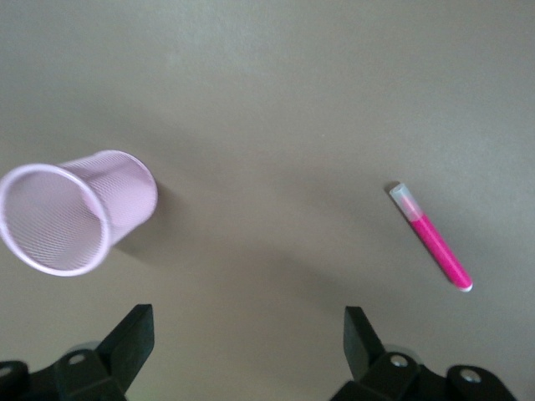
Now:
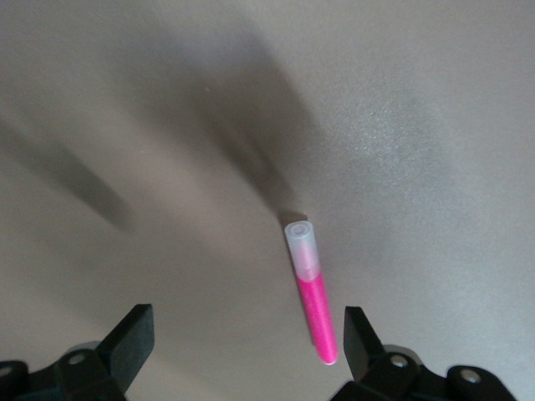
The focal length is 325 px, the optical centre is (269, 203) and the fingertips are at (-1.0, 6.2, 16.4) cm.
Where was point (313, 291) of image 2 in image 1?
[424, 227]
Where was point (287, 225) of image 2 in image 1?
[390, 190]
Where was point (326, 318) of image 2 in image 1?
[444, 247]
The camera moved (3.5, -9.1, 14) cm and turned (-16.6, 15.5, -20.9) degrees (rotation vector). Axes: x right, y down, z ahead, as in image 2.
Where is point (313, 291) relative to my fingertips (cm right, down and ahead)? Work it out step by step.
In image 1: (424, 227)
Lens distortion: small
Corrected for the turn = (424, 227) rotated by (16.6, -15.5, 20.9) degrees = (327, 170)
Disparity in y = 170 - 291 = -121 px
Pixels from centre = 170 - 203 = -33 px
Depth = (focal length · move down - pixels from centre · move ahead) / disparity = (325 · (-9.1) - (-33) · 14) / (-121) = (-2957.5 - (-462)) / (-121) = -2495.5 / (-121) = 20.6 cm
Right of the camera = (x - centre x) · depth / focal length = (313 - 269) · 20.6 / 325 = 2.8 cm
Down from the camera = (y - centre y) · depth / focal length = (291 - 203) · 20.6 / 325 = 5.6 cm
Offset = (right, down, depth) - fingertips = (2.8, 5.6, 20.6) - (-1.0, 6.2, 16.4) = (3.8, -0.6, 4.2) cm
Would the fingertips close on that exact spot? no
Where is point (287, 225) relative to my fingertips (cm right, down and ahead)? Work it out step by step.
In image 1: (390, 190)
Lens distortion: small
Corrected for the turn = (390, 190) rotated by (16.6, -15.5, 20.9) degrees = (315, 126)
Disparity in y = 126 - 225 = -99 px
Pixels from centre = 126 - 203 = -77 px
Depth = (focal length · move down - pixels from centre · move ahead) / disparity = (325 · (-9.1) - (-77) · 14) / (-99) = (-2957.5 - (-1078)) / (-99) = -1879.5 / (-99) = 19.0 cm
Right of the camera = (x - centre x) · depth / focal length = (287 - 269) · 19.0 / 325 = 1.1 cm
Down from the camera = (y - centre y) · depth / focal length = (225 - 203) · 19.0 / 325 = 1.3 cm
Offset = (right, down, depth) - fingertips = (1.1, 1.3, 19.0) - (-1.0, 6.2, 16.4) = (2.1, -4.9, 2.6) cm
Would the fingertips close on that exact spot? no
